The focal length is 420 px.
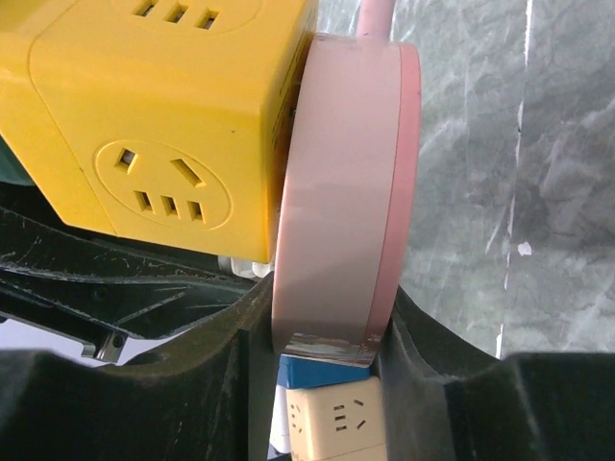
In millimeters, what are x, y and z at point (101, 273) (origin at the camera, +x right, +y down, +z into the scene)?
(-82, 17, 175)

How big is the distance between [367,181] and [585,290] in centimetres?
10.4

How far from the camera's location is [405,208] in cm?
9.4

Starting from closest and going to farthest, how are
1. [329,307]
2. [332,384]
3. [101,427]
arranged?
[101,427] < [329,307] < [332,384]

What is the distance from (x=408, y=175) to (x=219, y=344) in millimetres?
55

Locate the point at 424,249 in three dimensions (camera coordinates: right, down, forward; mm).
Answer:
(68, 11, 236)

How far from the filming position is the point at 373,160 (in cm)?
9.5

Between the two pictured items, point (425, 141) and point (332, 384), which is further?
point (332, 384)

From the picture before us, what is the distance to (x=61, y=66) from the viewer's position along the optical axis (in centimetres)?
8.5

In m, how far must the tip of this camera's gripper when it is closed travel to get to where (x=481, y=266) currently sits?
0.085

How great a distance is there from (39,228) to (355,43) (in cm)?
14.0

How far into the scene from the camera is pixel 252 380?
9.2 cm

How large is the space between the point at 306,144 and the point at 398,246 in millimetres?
32

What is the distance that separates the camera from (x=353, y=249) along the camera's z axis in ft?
0.320

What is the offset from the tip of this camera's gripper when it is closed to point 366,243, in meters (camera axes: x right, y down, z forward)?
(0.005, -0.015, -0.052)

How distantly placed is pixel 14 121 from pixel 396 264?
9.0 centimetres

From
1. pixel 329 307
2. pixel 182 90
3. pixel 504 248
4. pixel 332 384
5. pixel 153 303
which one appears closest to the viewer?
pixel 182 90

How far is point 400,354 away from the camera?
0.268 ft

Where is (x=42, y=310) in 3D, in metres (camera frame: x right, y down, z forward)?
(-0.117, 0.036, 0.197)

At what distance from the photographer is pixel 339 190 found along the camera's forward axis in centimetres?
9.6

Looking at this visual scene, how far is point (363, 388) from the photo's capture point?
283mm

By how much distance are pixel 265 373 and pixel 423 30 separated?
0.674 feet

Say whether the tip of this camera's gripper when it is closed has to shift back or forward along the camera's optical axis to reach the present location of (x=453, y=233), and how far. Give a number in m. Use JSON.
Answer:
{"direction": "forward", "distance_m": 0.062}

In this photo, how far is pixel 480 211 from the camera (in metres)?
0.191

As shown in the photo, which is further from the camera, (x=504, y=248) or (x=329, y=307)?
(x=504, y=248)

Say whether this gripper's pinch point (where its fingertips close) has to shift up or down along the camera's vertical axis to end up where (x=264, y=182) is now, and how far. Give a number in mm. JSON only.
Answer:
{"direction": "up", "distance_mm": 29}

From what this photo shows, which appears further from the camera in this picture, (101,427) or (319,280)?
(319,280)
